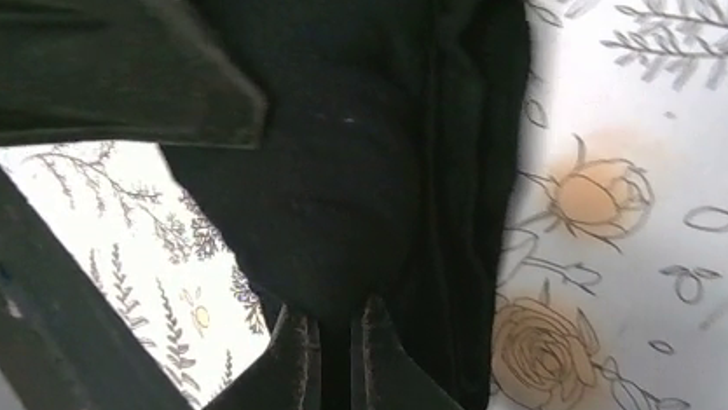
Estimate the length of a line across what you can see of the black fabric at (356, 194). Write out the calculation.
Physical size ≈ 6.4 cm
Edge pixels: (225, 239), (517, 139)
Apparent size = sqrt((517 - 225)^2 + (239 - 139)^2) = 309 px
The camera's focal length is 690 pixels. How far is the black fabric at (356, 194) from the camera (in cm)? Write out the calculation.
Depth = focal length * physical size / apparent size = 690 * 6.4 / 309 = 14.3 cm
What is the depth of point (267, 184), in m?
0.136
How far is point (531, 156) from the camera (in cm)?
14.6
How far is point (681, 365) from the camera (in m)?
0.133
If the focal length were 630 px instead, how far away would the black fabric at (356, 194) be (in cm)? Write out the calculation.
Depth = focal length * physical size / apparent size = 630 * 6.4 / 309 = 13.0 cm
